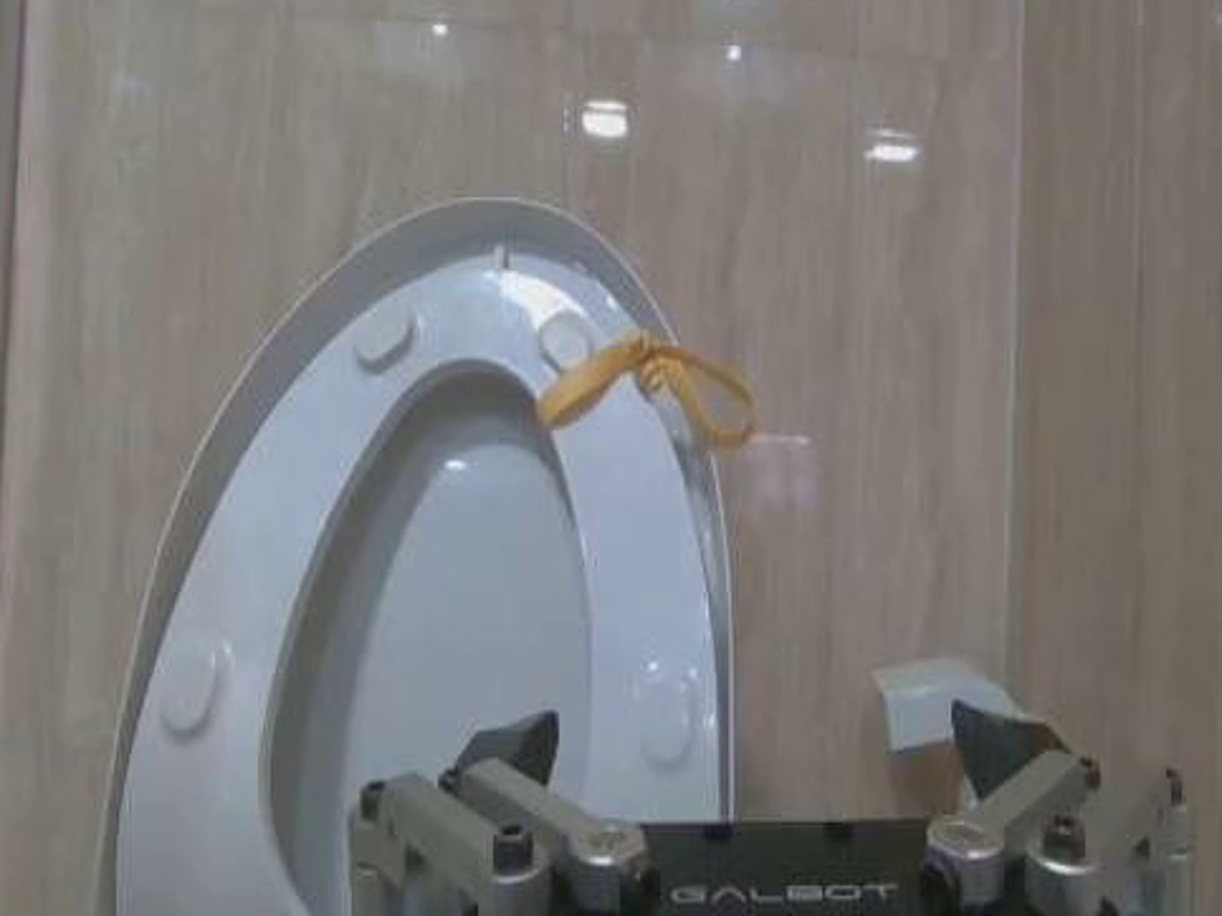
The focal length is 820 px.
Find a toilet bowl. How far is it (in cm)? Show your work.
Location: (398, 570)
Edge pixels: (140, 637), (727, 637)
Apparent span = 727 − 140 = 587 px
Real span ≈ 37.4 cm
Depth = focal length × real span / apparent span = 820 × 37.4 / 587 = 52.2 cm
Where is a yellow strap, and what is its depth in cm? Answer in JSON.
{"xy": [666, 368], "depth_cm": 55.2}
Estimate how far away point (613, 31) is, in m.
0.733
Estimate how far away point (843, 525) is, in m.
0.676
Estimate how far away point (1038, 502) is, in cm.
64.0
